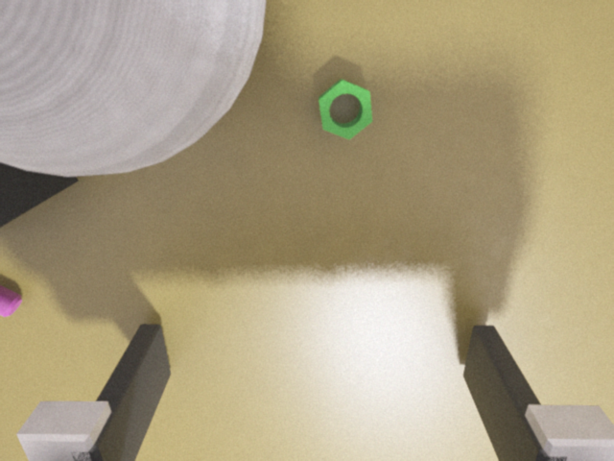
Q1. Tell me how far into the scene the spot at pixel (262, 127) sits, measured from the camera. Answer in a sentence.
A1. Along the camera's viewing axis, the spot at pixel (262, 127) is 11.3 cm out.

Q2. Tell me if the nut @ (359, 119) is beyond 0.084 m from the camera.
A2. Yep

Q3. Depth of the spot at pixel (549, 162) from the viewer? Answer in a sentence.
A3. The spot at pixel (549, 162) lies at roughly 11.7 cm from the camera.

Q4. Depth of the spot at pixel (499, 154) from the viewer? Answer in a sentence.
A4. The depth of the spot at pixel (499, 154) is 11.6 cm.

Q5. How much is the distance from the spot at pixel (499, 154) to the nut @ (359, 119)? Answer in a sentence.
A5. The actual distance between the spot at pixel (499, 154) and the nut @ (359, 119) is close to 4.2 cm.

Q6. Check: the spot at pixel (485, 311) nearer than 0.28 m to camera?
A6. Yep

